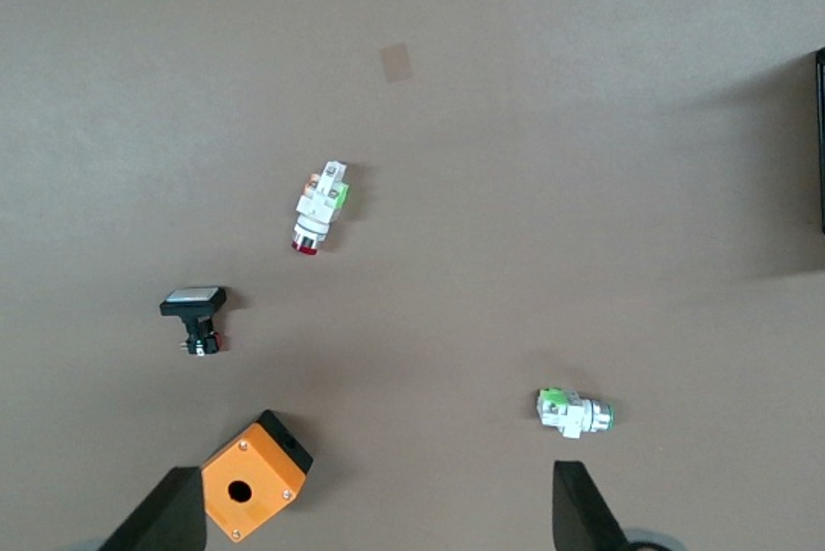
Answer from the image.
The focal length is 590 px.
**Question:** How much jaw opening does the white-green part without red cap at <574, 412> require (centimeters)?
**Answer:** About 4 cm

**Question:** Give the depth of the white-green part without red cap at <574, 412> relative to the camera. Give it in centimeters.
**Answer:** About 51 cm

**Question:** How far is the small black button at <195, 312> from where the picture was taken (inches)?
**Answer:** About 21 in

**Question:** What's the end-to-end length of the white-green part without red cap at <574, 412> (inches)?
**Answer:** About 3 in

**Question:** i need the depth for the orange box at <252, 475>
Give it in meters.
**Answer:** About 0.51 m

